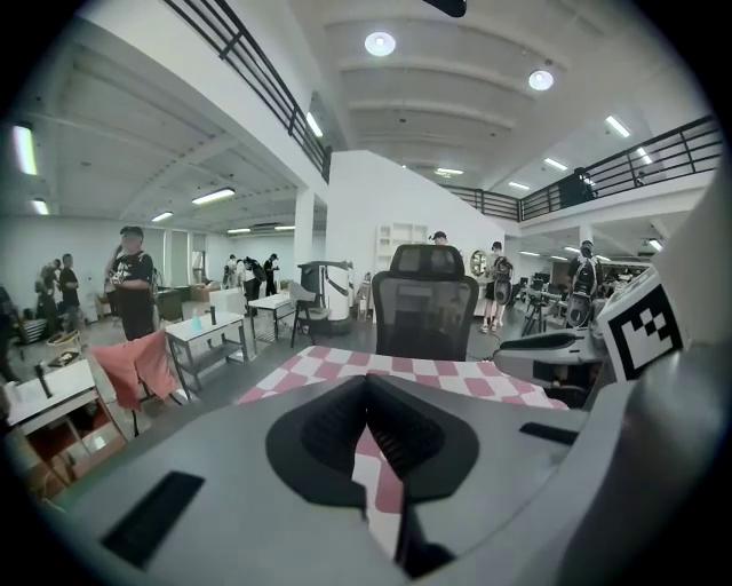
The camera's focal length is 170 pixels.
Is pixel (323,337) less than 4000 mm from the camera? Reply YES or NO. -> YES.
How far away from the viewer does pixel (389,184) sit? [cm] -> The camera sees pixel (389,184) at a depth of 347.6 cm.
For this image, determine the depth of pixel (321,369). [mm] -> Seen from the camera, pixel (321,369) lies at a depth of 469 mm.
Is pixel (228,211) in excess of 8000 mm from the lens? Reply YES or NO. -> NO.
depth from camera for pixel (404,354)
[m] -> Pixel (404,354) is at a depth of 0.819 m.
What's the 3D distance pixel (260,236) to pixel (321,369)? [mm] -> A straight line from pixel (260,236) to pixel (321,369) would be 6597 mm long.
